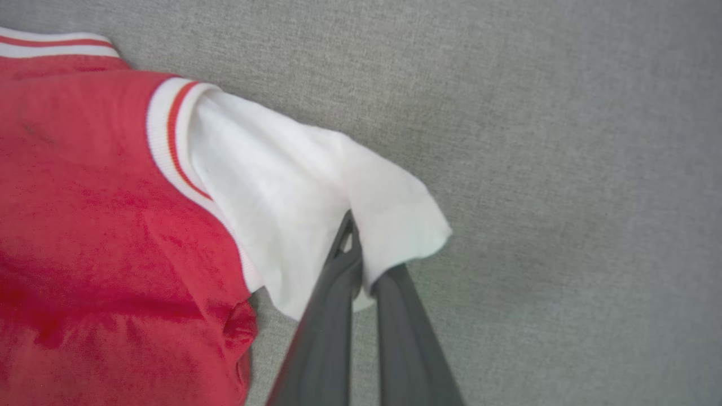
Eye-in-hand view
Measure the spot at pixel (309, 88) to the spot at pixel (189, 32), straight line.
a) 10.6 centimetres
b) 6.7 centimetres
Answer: b
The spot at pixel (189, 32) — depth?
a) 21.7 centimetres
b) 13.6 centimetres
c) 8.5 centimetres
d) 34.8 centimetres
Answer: b
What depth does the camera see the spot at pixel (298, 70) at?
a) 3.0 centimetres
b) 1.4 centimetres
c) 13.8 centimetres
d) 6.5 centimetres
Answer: c
